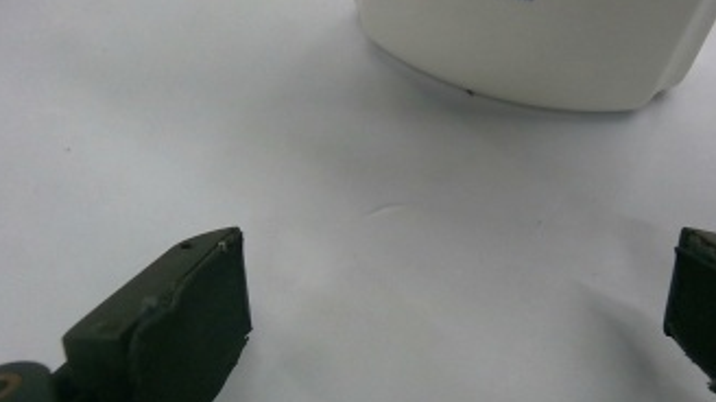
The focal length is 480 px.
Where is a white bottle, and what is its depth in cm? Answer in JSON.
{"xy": [570, 33], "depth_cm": 11.5}
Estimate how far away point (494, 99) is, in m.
0.142
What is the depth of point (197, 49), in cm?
15.3
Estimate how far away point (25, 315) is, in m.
0.111
